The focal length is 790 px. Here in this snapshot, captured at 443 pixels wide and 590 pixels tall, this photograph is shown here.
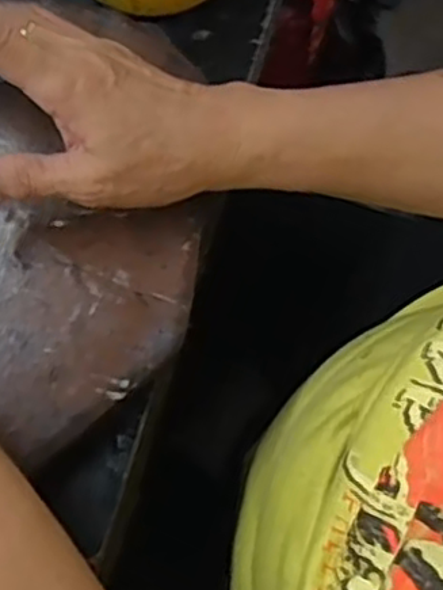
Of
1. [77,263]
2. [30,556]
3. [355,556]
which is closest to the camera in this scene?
[30,556]

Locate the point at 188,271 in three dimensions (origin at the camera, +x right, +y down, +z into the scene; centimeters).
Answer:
(-1.6, -1.2, 38.5)

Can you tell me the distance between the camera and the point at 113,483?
0.378 meters

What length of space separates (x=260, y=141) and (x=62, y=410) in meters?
0.151

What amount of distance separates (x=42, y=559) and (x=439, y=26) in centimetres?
121.2

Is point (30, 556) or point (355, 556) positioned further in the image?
point (355, 556)

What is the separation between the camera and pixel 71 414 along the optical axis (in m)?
0.366

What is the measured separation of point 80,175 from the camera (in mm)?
345

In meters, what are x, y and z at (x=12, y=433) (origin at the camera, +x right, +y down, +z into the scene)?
(-0.095, 0.061, 0.363)

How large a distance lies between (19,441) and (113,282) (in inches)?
3.28

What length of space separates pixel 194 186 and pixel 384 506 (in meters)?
0.153

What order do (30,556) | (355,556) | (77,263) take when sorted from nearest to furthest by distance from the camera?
(30,556) < (355,556) < (77,263)

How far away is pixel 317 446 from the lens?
1.332 ft

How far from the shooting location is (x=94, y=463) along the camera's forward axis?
383 millimetres

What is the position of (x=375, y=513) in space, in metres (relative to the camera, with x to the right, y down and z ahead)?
(0.056, 0.080, 0.318)

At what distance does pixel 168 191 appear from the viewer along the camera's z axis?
0.359 metres

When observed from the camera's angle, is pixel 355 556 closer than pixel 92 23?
Yes

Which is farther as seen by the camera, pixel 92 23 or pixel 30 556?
pixel 92 23

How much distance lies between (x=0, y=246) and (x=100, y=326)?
0.065m

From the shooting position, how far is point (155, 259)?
1.261 feet

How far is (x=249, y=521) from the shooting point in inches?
17.38

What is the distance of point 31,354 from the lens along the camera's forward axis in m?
0.369

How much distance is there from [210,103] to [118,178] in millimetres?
55
